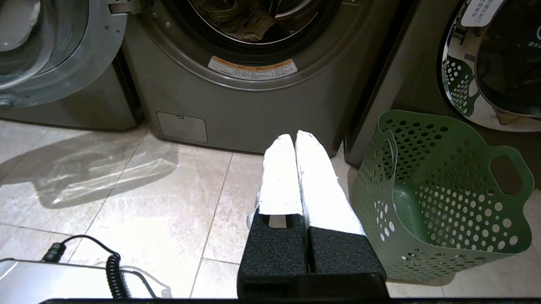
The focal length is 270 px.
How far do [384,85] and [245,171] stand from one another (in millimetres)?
519

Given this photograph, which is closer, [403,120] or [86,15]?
[86,15]

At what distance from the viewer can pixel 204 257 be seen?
0.76 meters

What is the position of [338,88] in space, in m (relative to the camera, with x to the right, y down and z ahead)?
(0.188, -0.178, 0.773)

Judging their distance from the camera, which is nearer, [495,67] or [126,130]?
[495,67]

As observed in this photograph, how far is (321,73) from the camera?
0.74m

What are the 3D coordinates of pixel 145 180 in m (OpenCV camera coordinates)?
(-0.420, 0.098, 0.908)

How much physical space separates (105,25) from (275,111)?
47.5cm

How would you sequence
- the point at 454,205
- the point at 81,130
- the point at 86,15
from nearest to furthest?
the point at 86,15, the point at 454,205, the point at 81,130

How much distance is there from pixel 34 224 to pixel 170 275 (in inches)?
17.09

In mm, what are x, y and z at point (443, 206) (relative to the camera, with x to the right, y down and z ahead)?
(501, 162, 797)

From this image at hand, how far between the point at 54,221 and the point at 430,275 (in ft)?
3.41

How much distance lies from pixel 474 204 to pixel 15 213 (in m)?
1.27

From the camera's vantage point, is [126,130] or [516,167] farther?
[126,130]

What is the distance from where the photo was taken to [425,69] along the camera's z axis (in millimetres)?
677

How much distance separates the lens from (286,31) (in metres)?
0.81

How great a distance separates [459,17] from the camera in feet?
1.86

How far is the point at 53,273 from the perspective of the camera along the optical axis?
0.49m

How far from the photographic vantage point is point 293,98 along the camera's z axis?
2.638ft

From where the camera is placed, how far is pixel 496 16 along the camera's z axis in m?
0.56

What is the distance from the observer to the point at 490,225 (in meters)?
0.63

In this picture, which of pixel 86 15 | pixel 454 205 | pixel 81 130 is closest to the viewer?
pixel 86 15

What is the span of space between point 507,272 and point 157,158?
3.850ft
